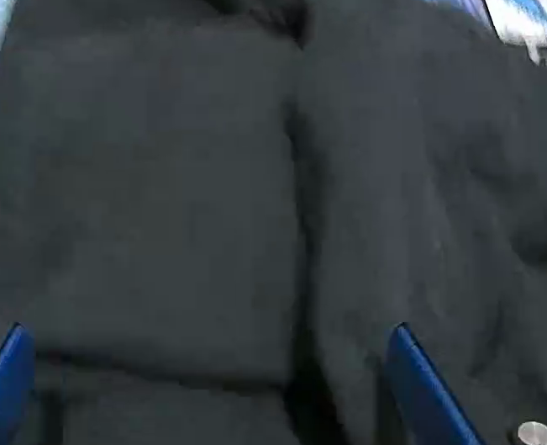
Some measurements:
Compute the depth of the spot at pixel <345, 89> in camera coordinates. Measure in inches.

Roughly 7.7 inches.

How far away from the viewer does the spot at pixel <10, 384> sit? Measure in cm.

About 8.9 centimeters from the camera.

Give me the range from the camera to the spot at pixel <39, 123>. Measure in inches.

Roughly 8.0 inches.

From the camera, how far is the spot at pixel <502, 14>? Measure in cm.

Somewhere near 37.6 centimeters.

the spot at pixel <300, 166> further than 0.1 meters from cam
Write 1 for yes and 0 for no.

1

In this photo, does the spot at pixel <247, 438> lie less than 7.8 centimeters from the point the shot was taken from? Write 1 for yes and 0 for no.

0

